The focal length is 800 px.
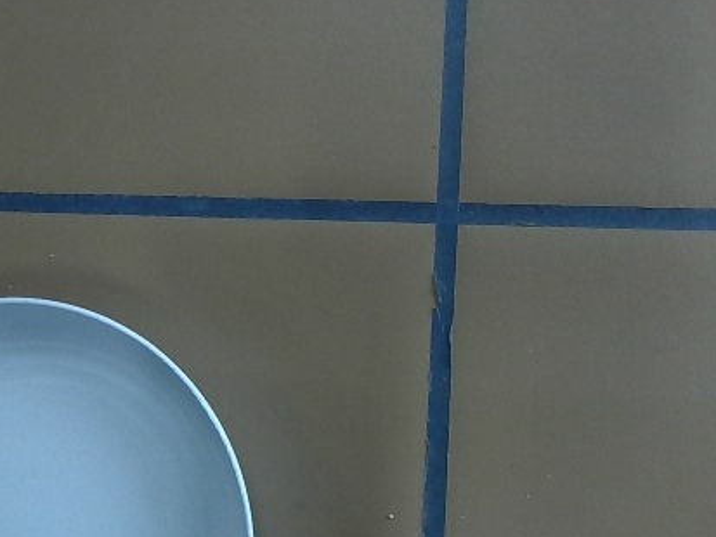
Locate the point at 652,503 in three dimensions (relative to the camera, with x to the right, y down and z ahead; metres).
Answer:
(0.133, 0.106, 0.359)

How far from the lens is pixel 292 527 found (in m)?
0.377

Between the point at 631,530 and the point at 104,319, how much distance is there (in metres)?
0.259

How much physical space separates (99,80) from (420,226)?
0.176 m

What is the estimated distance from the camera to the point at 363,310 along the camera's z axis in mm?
380

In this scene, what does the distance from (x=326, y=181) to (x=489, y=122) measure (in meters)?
0.082

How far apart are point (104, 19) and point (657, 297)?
300 mm

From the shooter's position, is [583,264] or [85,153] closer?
[583,264]

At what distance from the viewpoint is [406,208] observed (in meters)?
0.381

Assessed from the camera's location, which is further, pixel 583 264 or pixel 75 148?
pixel 75 148

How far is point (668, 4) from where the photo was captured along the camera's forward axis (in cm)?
37.3

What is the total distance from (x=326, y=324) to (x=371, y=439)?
0.058 m

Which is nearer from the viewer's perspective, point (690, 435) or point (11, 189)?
point (690, 435)

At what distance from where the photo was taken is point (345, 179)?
385mm

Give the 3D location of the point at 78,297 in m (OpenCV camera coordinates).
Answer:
(-0.138, 0.014, 0.397)

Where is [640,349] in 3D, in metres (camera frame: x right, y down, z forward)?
(0.129, 0.037, 0.364)

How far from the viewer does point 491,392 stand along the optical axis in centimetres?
37.0

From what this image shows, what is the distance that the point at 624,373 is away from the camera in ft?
1.194

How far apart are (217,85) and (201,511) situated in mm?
205

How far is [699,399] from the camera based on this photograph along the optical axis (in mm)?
360

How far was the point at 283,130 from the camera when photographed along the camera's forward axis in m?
0.390
